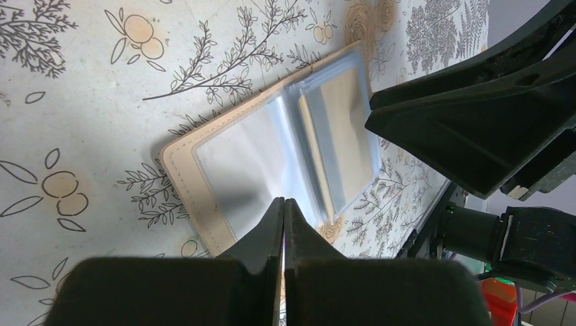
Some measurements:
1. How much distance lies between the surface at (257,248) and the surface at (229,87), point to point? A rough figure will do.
Straight line: 8 cm.
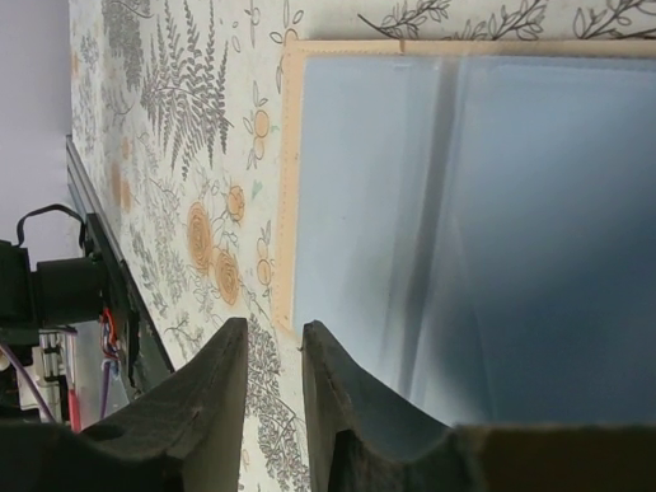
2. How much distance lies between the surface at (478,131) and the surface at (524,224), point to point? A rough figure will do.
Straight line: 2 cm.
